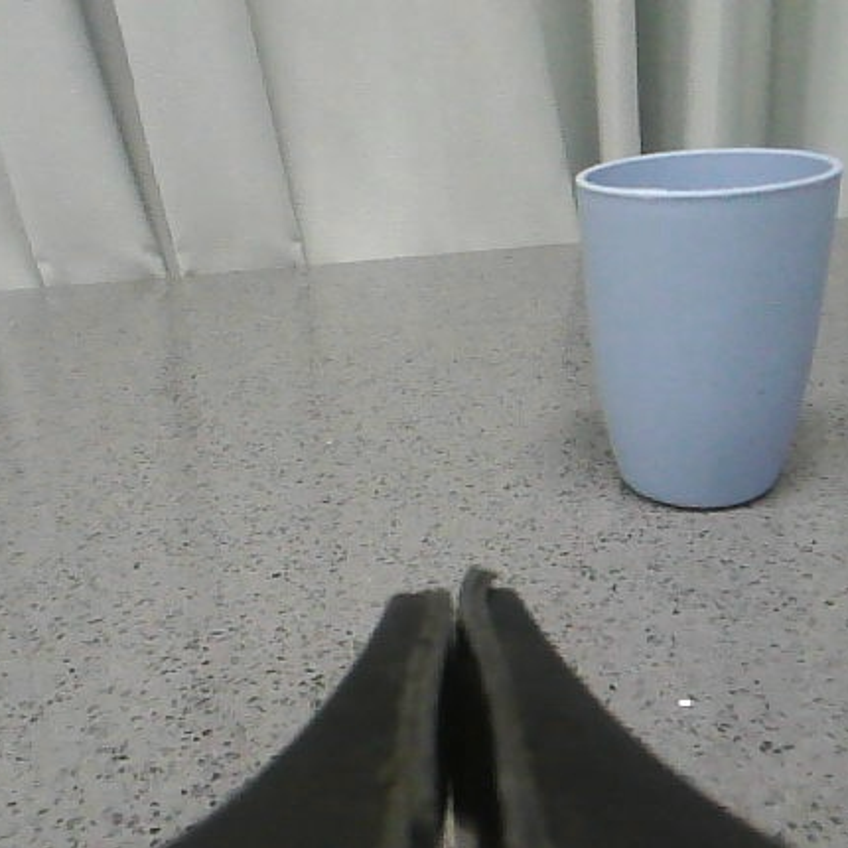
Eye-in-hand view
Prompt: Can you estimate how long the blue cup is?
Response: 12.1 centimetres

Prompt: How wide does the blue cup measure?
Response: 6.9 centimetres

